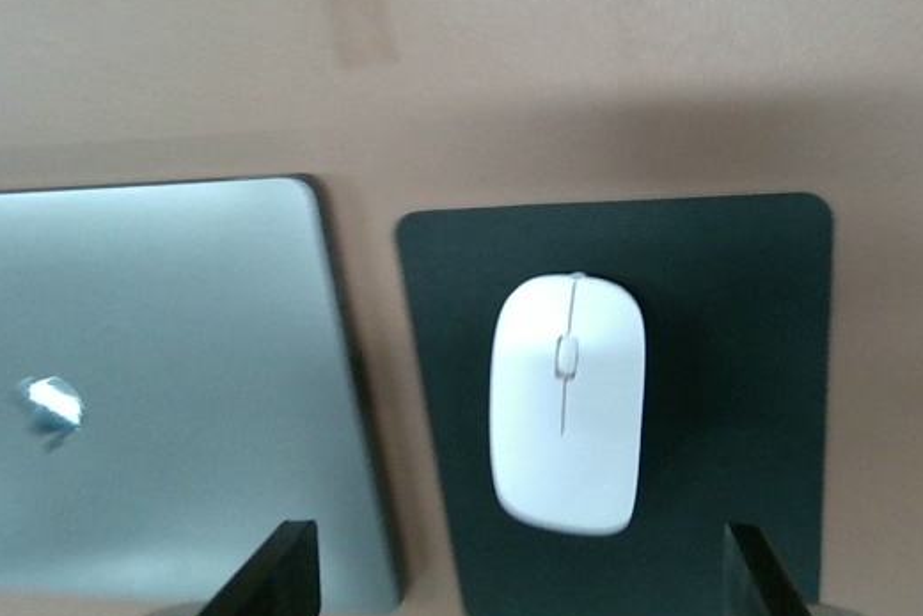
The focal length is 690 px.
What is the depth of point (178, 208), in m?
0.267
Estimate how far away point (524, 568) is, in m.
0.310
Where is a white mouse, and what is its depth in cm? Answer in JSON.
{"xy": [567, 364], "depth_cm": 24.9}
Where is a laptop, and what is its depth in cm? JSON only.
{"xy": [176, 400], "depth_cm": 29.9}
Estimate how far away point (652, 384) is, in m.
0.268
